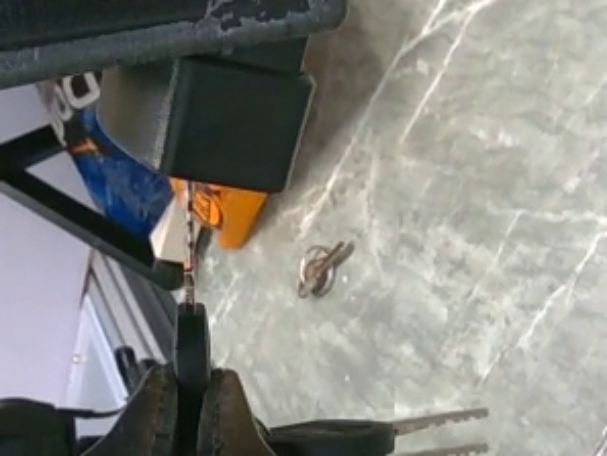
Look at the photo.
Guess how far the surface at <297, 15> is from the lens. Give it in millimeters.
102mm

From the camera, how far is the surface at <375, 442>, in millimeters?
152mm

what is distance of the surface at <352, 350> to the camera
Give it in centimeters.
36cm

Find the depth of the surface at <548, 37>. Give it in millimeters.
273mm

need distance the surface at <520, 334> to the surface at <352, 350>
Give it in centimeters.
10cm

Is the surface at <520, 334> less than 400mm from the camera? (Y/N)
Y

